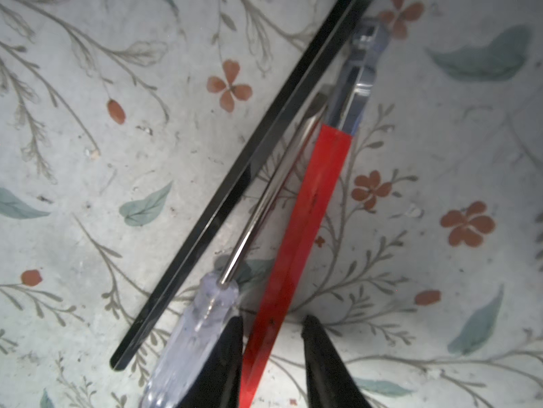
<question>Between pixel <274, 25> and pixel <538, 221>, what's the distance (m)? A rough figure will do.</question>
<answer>Approx. 0.11 metres.</answer>
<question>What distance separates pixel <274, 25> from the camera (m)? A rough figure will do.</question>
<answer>Approx. 0.07 metres.</answer>
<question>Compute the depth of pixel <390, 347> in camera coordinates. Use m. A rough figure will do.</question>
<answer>Approx. 0.09 metres.</answer>
